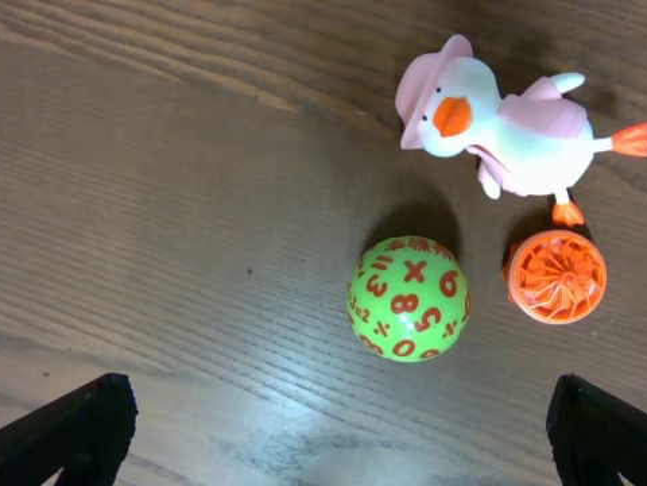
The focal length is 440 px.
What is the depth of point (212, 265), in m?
0.281
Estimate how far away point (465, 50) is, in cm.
22.3
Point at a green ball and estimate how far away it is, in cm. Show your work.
Position in the image: (409, 294)
Opposite edges: (408, 236), (408, 361)
Span in the image = 361 - 236 = 125 px
Real span ≈ 6.2 cm
Depth = focal length * real span / span in the image = 440 * 6.2 / 125 = 21.8 cm
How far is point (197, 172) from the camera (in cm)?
27.9
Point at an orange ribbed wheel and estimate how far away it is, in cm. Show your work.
Position in the image: (556, 267)
Opposite edges: (523, 242), (591, 310)
Span in the image = sqrt((591 - 523)^2 + (310 - 242)^2) = 96 px
Real span ≈ 5.1 cm
Depth = focal length * real span / span in the image = 440 * 5.1 / 96 = 23.4 cm
